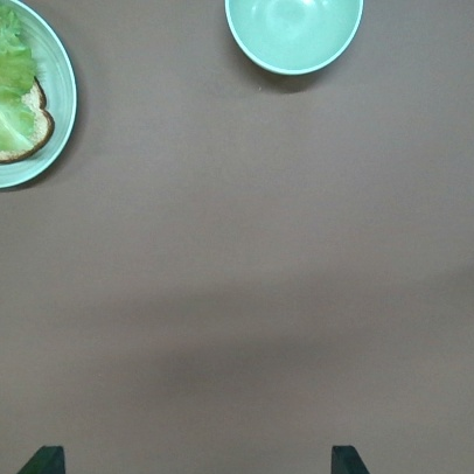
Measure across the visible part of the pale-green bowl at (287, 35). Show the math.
Physical span ~ 11.7 cm
Edges: (235, 37), (351, 37)
Span in pixels = 351 - 235 = 116 px
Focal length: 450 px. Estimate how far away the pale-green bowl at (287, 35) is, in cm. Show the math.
Depth = focal length * physical span / span in pixels = 450 * 11.7 / 116 = 45.4 cm
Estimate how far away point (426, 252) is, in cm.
54.2
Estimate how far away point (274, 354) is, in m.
0.566
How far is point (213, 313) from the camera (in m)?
0.554
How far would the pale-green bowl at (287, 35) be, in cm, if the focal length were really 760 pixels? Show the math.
Depth = focal length * physical span / span in pixels = 760 * 11.7 / 116 = 76.7 cm
